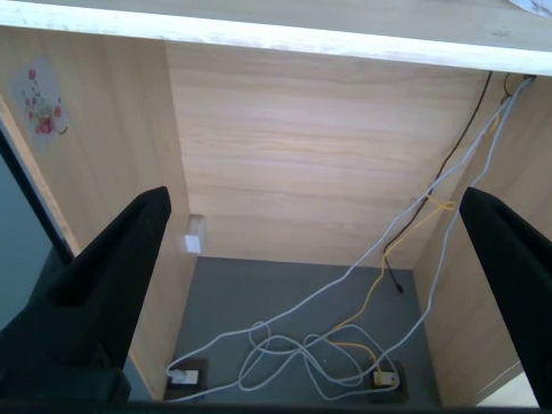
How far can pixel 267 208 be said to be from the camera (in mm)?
1137

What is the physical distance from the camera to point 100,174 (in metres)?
0.545

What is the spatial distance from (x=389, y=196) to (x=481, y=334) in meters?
0.413

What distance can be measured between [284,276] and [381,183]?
0.446 metres

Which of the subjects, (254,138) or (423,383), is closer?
(254,138)

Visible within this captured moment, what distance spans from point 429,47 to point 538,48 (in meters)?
0.081

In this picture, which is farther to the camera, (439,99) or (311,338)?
(311,338)

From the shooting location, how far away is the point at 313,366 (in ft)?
3.592

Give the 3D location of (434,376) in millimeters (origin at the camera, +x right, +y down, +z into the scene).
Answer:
(455, 487, 1091)

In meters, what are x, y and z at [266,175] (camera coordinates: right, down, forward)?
(-0.022, -0.081, 1.050)

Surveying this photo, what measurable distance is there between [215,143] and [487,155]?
2.138ft

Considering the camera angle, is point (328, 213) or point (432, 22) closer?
point (432, 22)

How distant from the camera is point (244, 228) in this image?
1.199 meters

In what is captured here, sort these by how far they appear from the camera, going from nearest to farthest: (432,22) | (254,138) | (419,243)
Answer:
(432,22)
(254,138)
(419,243)

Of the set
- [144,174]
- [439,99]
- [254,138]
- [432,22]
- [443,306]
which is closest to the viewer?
[432,22]

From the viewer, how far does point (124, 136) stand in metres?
0.638

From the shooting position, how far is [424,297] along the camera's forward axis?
118.4cm

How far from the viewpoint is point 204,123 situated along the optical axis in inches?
37.17

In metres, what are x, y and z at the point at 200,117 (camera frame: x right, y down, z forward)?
(-0.174, -0.207, 0.934)

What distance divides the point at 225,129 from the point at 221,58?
17.4 centimetres

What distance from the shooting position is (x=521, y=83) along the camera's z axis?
0.802 meters

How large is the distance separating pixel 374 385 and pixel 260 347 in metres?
0.335

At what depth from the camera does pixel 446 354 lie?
1.040m
